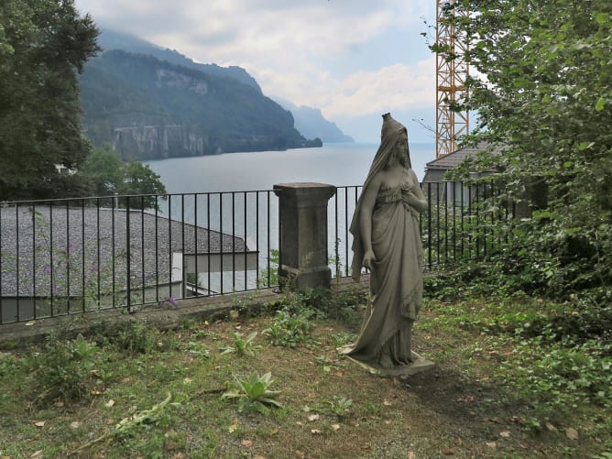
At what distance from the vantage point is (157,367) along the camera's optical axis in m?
4.84

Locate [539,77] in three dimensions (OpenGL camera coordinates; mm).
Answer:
(2401, 1566, -5648)

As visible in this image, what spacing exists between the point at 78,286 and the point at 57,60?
21.9 metres

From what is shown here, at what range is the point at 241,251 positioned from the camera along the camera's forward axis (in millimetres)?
14008

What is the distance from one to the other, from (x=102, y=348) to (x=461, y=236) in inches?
219

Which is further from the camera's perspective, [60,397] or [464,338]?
[464,338]

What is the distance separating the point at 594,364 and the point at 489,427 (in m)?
1.60

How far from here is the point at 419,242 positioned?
506 centimetres

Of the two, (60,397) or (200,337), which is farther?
(200,337)

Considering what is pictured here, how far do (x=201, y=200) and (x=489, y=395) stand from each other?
4206 centimetres

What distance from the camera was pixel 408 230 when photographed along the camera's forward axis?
5.00 m

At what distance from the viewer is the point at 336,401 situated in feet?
14.3

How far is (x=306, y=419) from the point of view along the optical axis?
4.11 m

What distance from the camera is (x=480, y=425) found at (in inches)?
163

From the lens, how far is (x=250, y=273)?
2570cm

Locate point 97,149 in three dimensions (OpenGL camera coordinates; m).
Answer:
(-20.65, 7.90, -54.34)

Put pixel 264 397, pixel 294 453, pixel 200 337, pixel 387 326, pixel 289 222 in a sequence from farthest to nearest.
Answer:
pixel 289 222
pixel 200 337
pixel 387 326
pixel 264 397
pixel 294 453

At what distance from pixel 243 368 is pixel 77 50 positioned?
3011 centimetres

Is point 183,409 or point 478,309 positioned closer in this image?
point 183,409

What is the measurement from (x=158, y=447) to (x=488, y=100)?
531 centimetres

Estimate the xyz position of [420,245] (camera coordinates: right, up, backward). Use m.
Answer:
(1.05, -0.15, -5.06)

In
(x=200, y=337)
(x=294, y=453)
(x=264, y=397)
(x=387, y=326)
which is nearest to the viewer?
(x=294, y=453)

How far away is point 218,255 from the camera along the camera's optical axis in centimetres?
1423
